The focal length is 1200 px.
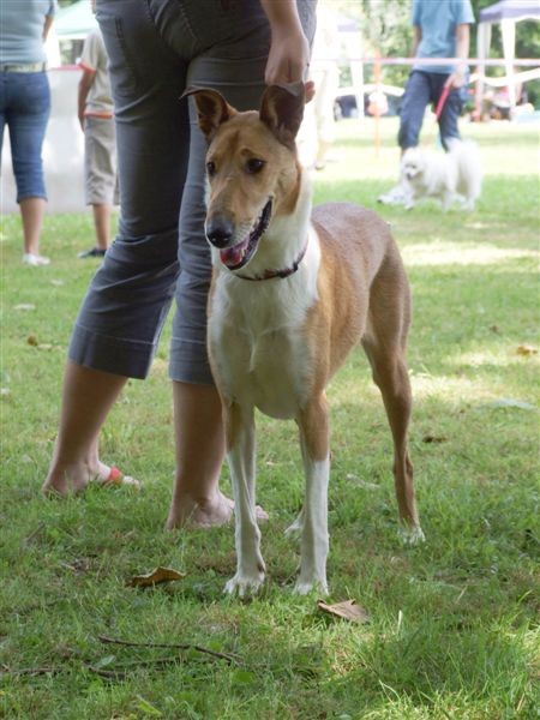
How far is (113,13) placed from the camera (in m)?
3.88

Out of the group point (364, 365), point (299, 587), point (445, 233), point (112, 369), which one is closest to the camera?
point (299, 587)

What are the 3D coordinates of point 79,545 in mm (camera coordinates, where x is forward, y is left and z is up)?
(3865, 611, -596)

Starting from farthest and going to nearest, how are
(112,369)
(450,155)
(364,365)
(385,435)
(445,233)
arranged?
(450,155) > (445,233) > (364,365) > (385,435) > (112,369)

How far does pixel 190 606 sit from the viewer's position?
334 cm

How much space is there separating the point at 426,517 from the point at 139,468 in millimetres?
1227

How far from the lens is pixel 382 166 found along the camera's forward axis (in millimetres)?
20594

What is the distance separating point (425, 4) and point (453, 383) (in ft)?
29.3

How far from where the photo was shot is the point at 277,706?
108 inches

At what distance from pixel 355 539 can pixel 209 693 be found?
127 cm

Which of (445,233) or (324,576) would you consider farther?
(445,233)

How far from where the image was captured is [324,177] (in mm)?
18156

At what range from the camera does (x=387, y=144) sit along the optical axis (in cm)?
2681

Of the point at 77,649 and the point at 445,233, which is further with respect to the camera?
the point at 445,233

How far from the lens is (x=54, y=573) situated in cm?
363

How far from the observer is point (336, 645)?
3.07m

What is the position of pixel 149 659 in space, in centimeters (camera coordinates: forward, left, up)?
(297, 30, -74)

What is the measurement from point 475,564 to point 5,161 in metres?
10.8

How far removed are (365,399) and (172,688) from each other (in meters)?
3.05

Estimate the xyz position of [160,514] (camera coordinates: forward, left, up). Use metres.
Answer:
(4.16, 0.38, -0.53)

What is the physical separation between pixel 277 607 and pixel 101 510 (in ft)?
3.48

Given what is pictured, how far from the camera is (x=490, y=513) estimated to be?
416cm

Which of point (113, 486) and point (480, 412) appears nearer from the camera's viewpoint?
point (113, 486)
